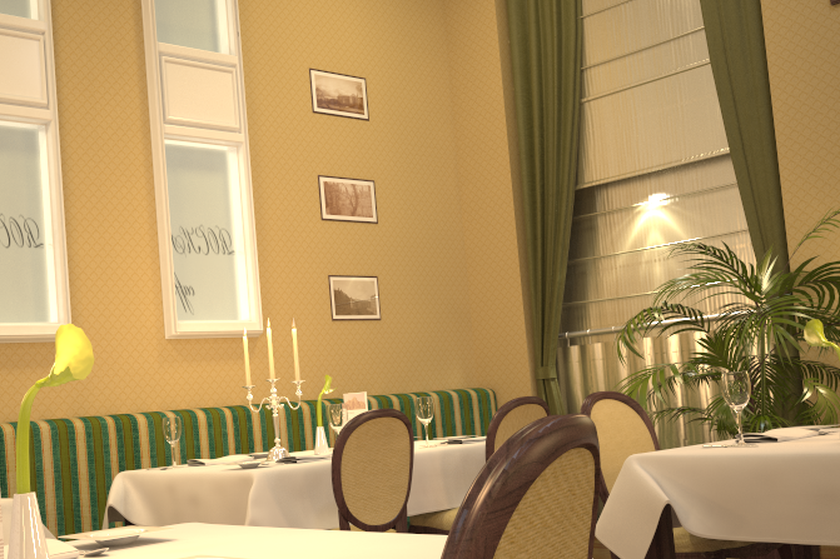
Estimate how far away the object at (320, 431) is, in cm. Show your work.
Edge pixels: (326, 375), (320, 454)
Actual span ≈ 37.9 cm
Span in the image = √((326 - 320)² + (454 - 375)²) = 79 px
Focal length ≈ 1110 px
Depth = focal length · actual span / span in the image = 1110 · 37.9 / 79 = 532.5 cm
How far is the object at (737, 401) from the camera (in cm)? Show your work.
Edge pixels: (731, 370), (743, 444)
Actual span ≈ 23.2 cm
Span in the image = √((743 - 731)² + (444 - 370)²) = 75 px
Depth = focal length · actual span / span in the image = 1110 · 23.2 / 75 = 343.4 cm
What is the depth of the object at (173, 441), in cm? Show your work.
Edge pixels: (170, 416), (173, 467)
Actual span ≈ 23.1 cm
Span in the image = √((173 - 170)² + (467 - 416)²) = 51 px
Depth = focal length · actual span / span in the image = 1110 · 23.1 / 51 = 502.8 cm
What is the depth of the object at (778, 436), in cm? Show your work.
Edge pixels: (743, 438), (820, 431)
Actual span ≈ 25.0 cm
Span in the image = √((820 - 743)² + (438 - 431)²) = 77 px
Depth = focal length · actual span / span in the image = 1110 · 25.0 / 77 = 360.4 cm
